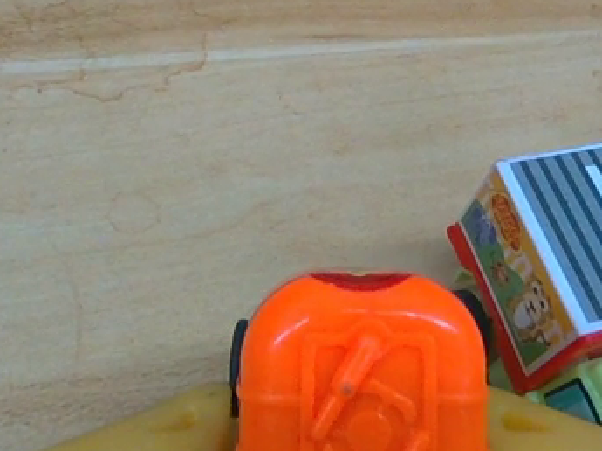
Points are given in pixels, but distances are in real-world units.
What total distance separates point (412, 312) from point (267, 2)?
11.8 centimetres

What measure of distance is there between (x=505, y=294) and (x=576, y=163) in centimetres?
2.3

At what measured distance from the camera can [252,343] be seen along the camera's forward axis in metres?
0.07

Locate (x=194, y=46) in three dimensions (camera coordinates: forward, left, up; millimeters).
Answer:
(157, 24, 41)

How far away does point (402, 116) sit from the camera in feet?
0.50

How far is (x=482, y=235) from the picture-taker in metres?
0.11

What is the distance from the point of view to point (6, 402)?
11.3 cm

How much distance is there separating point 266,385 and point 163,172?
0.257 ft

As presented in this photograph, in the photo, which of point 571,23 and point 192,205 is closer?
point 192,205

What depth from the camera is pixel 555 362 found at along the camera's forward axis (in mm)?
97

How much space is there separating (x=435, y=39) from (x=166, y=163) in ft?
0.24

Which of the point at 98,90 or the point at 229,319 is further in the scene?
the point at 98,90

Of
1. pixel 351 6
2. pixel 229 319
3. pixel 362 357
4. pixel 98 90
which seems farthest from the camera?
pixel 351 6

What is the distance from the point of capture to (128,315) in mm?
123

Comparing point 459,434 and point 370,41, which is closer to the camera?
point 459,434

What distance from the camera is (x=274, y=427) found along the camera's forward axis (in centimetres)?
6.8

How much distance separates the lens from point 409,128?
0.15 m

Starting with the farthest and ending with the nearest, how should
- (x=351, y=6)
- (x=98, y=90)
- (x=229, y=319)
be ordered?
(x=351, y=6), (x=98, y=90), (x=229, y=319)

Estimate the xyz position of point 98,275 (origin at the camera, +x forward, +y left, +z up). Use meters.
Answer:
(0.126, 0.036, -0.009)

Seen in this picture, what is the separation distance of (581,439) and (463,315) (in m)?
0.02

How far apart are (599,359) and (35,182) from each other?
0.10 metres

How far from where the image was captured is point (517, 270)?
0.10m

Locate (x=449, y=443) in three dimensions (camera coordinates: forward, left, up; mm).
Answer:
(69, -15, -21)
